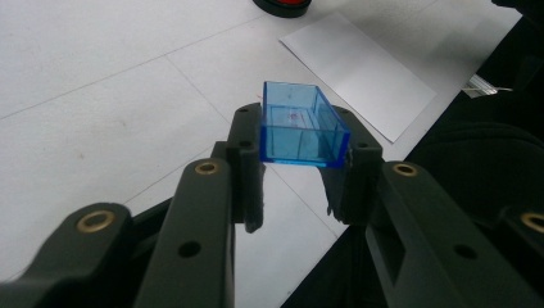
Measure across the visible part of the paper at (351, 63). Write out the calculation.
True span ≈ 14.8 cm
Endpoints: (308, 25), (414, 118)
Span in the image = √((414 - 308)² + (118 - 25)²) = 141 px
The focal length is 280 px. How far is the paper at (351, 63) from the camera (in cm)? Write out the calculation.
Distance from the camera = focal length · true span / span in the image = 280 · 14.8 / 141 = 29.4 cm
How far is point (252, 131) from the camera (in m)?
0.094
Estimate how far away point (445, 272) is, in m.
0.049
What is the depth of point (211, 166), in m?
0.082
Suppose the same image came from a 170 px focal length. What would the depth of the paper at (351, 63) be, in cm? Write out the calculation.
Distance from the camera = focal length · true span / span in the image = 170 · 14.8 / 141 = 17.8 cm
